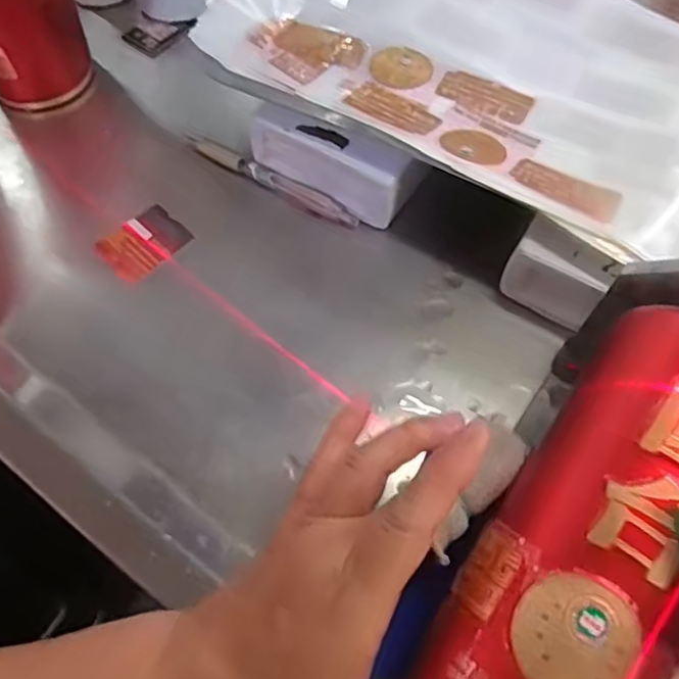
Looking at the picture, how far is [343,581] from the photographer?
0.240m

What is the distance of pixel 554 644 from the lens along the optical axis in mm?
210

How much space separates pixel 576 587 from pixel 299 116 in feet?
0.993

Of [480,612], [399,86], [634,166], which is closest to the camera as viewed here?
[480,612]

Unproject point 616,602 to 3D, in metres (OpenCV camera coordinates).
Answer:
(0.087, 0.082, 0.209)

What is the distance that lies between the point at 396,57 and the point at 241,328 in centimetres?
20.5

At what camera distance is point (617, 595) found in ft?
0.687

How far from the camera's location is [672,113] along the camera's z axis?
39.3cm

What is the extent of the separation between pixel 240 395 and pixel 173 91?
0.280 metres

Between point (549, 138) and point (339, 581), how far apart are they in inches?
11.23

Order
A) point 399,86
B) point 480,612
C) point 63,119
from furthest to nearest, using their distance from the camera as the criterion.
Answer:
point 63,119 > point 399,86 > point 480,612

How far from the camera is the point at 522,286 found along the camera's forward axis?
375 millimetres

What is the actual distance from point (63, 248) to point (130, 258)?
0.380 ft

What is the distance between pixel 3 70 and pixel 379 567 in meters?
0.402

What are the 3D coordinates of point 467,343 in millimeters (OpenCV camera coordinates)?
(75, 2, 382)

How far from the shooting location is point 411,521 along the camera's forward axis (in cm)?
23.6

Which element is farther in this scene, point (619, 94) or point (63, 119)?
point (63, 119)

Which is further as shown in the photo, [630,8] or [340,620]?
[630,8]

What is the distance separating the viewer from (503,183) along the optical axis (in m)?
0.361

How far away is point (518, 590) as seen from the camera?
0.725ft

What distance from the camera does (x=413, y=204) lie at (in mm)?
425

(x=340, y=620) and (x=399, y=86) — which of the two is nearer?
(x=340, y=620)

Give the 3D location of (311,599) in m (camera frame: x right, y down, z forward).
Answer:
(-0.010, 0.093, 0.242)
